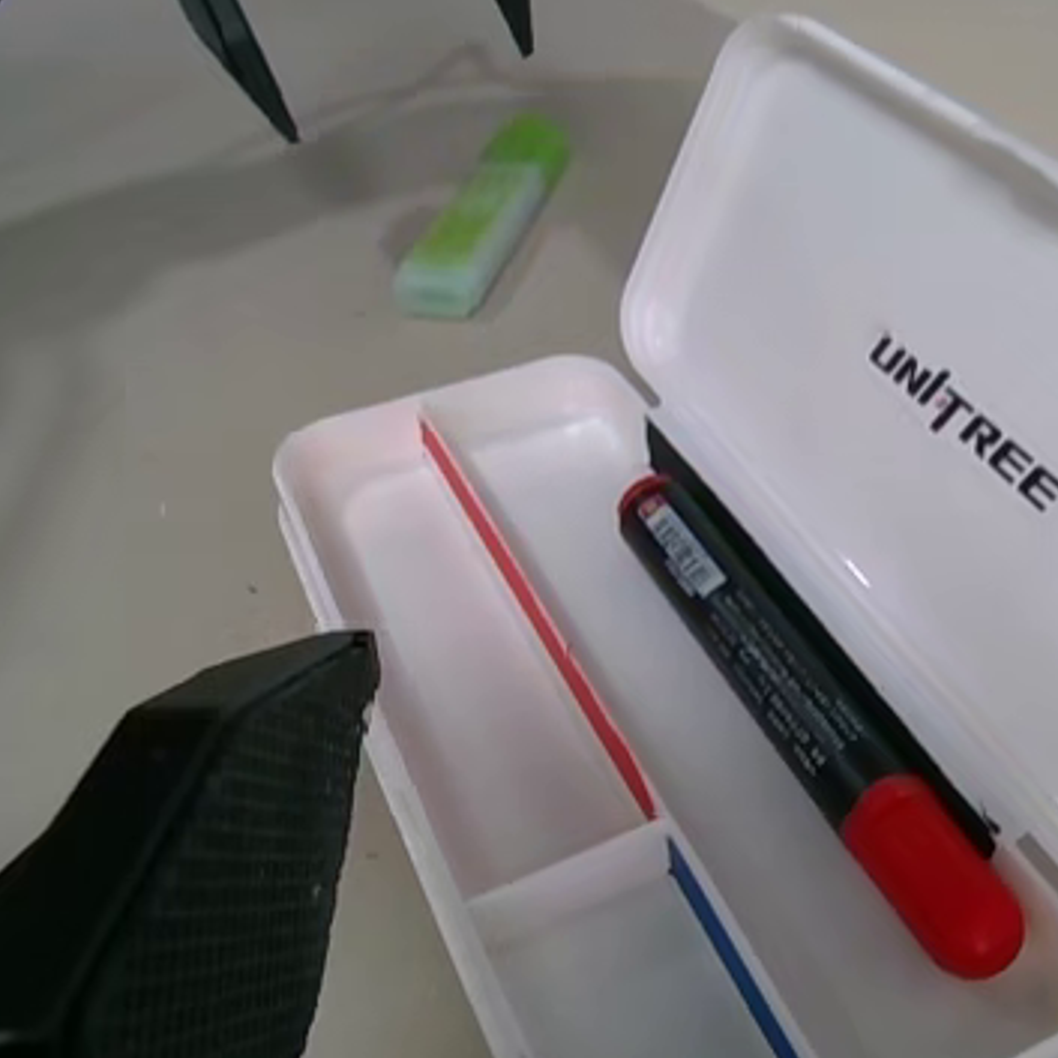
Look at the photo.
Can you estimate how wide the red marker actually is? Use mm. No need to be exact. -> Roughly 16 mm
